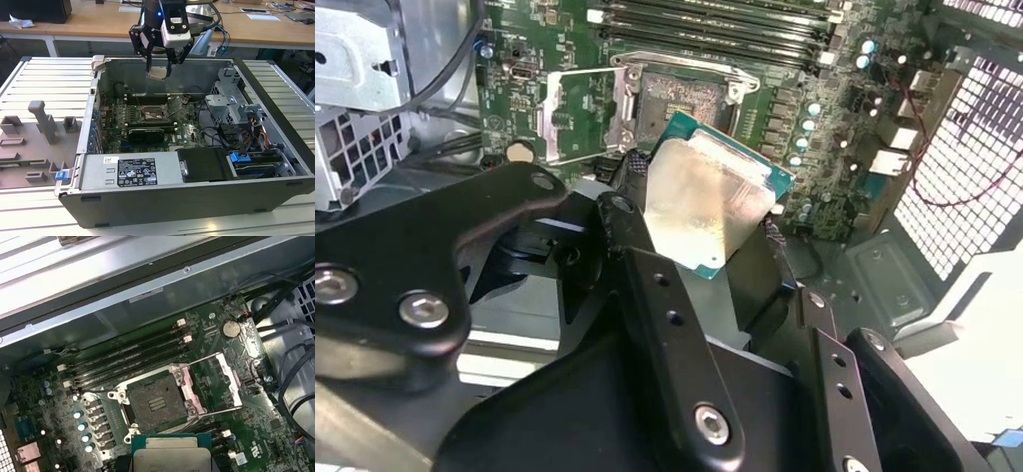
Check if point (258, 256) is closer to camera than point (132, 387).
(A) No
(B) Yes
(B) Yes
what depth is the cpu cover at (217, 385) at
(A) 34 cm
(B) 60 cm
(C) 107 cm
(A) 34 cm
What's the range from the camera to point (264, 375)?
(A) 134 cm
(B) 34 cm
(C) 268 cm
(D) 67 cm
(B) 34 cm
